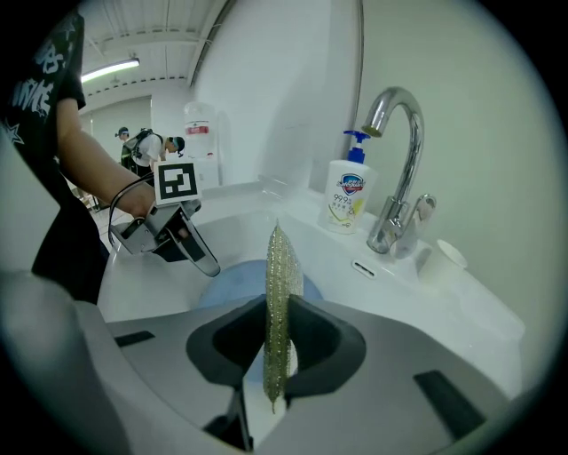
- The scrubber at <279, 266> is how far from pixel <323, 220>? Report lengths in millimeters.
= 209
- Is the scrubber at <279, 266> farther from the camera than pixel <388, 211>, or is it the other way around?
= pixel <388, 211>
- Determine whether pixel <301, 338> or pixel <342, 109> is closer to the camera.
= pixel <301, 338>
